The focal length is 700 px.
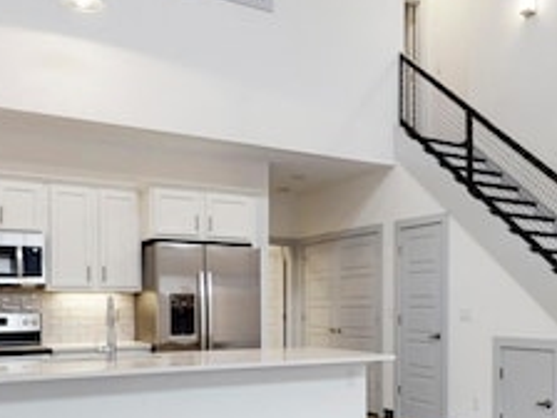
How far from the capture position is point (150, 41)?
622cm

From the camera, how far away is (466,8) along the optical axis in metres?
8.21

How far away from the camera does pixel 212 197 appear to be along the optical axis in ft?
23.2

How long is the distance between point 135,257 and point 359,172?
8.09ft

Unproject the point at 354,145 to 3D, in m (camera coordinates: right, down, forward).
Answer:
(0.79, -0.60, 6.98)

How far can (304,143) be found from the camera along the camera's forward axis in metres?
6.75

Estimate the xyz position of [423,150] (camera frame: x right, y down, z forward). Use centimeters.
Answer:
(146, -56, 686)

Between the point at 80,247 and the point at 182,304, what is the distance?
3.33 ft

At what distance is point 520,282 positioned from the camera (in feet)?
18.3

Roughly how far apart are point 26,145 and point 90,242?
3.18 feet

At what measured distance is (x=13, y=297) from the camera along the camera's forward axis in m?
6.66

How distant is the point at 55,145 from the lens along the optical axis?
22.1ft

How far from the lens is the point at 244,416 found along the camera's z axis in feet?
14.5

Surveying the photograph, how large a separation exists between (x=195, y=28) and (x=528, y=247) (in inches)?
133

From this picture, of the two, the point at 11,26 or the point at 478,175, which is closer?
the point at 11,26

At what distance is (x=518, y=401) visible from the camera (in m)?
5.50

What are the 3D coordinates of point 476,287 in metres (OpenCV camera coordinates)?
(1.79, 0.71, 6.05)

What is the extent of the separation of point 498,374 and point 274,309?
421 cm

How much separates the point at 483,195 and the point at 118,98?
3.20 metres

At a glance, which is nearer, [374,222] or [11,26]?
[11,26]

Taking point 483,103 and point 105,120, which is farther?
point 483,103
